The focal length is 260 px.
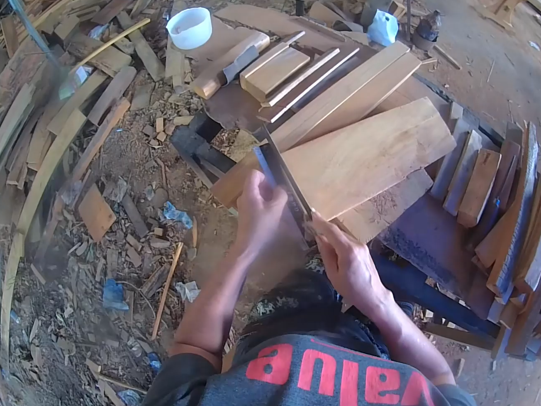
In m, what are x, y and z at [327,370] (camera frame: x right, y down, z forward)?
(0.055, 0.185, 0.232)

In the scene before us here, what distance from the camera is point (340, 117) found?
0.453 m

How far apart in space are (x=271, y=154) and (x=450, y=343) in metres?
1.276

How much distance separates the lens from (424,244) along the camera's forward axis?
1.356 ft

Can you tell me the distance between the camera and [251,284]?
106.2 cm

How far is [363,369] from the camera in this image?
0.236m

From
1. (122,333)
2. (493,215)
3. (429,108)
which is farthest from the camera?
(122,333)

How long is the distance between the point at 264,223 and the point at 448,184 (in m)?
0.374

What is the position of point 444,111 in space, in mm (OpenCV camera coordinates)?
(424, -224, 494)

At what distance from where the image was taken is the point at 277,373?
22.0 centimetres

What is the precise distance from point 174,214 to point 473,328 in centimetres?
122.8

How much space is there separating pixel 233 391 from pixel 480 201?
508 mm

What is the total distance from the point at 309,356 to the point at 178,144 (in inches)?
18.30

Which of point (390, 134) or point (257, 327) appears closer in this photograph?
point (390, 134)

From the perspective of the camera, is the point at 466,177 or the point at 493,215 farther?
the point at 466,177

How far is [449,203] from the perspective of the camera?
1.316 ft

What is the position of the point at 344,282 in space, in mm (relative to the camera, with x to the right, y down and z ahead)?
(95, 106, 317)

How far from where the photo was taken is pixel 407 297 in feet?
1.353

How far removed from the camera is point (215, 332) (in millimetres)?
350

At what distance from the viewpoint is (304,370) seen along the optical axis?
0.228 m

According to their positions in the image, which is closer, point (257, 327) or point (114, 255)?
point (257, 327)

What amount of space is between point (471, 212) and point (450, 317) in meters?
0.218

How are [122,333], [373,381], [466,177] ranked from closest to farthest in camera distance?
[373,381] < [466,177] < [122,333]
